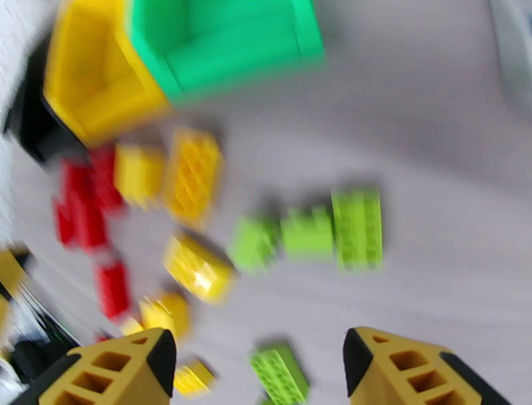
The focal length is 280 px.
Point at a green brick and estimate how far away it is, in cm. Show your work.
Pixel: (307, 234)
Edge pixels: (282, 236), (332, 231)
Span in the image = √((332 - 282)² + (236 - 231)²) = 50 px
Actual span ≈ 3.2 cm
Distance = focal length · actual span / span in the image = 280 · 3.2 / 50 = 17.9 cm
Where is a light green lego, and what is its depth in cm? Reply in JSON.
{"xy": [278, 370], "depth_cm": 20.3}
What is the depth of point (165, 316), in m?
0.224
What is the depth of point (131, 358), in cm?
6.5
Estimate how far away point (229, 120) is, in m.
0.214
